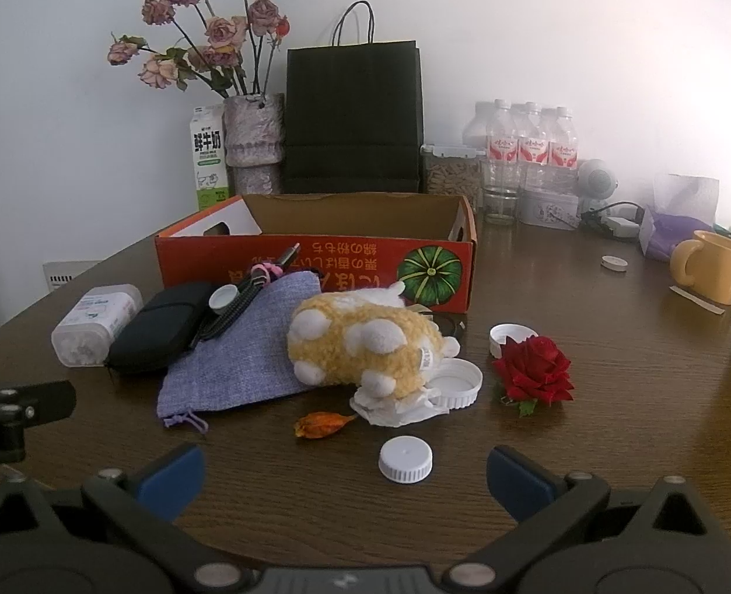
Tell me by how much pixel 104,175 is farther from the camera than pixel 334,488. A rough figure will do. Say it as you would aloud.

Eighty-one centimetres

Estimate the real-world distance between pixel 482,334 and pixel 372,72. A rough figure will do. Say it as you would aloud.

Fifty-seven centimetres

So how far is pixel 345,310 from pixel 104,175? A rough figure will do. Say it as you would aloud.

One hundred ten centimetres

